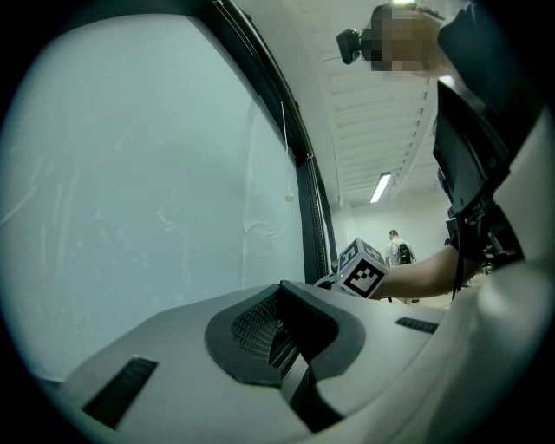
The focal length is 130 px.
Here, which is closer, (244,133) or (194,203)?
(194,203)

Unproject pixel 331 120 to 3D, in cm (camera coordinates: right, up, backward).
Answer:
(61.7, 118.4, -124.3)

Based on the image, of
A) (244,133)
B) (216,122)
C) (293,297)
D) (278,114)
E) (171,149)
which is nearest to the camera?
(293,297)

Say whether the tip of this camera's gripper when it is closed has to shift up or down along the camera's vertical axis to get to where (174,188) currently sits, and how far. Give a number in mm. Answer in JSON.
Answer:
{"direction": "up", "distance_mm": 91}

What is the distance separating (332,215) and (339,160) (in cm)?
135.5

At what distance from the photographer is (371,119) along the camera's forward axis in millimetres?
1243

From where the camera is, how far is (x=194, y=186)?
5.74 inches

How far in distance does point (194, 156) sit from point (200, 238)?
0.363 feet

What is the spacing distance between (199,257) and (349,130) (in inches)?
82.64

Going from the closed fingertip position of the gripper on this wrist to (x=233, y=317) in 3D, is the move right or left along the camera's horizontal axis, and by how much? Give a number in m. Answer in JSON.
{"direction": "left", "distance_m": 0.032}

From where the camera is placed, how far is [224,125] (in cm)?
20.6

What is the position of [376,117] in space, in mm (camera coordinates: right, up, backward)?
(1292, 1383, -1202)

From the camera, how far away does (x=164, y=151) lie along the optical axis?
109 mm

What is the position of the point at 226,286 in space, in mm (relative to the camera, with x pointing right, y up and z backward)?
(-73, -91, -165)

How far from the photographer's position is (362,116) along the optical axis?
1236mm

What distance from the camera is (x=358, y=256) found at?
0.178 m

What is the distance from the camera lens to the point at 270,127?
43.9cm

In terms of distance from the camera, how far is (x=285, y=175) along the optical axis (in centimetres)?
49.7

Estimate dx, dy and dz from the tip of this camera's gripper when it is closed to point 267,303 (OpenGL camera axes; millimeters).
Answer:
(-16, -6, 24)

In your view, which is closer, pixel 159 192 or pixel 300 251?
pixel 159 192

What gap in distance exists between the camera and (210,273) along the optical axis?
14.7 cm

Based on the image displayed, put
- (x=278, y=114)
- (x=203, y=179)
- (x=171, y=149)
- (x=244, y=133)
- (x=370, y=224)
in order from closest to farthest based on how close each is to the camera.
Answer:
(x=171, y=149) → (x=203, y=179) → (x=244, y=133) → (x=278, y=114) → (x=370, y=224)

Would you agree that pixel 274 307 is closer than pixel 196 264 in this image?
Yes

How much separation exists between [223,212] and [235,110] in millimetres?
252

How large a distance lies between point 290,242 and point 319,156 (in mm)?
1722

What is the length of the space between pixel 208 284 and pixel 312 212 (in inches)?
20.22

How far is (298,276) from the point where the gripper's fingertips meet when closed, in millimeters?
370
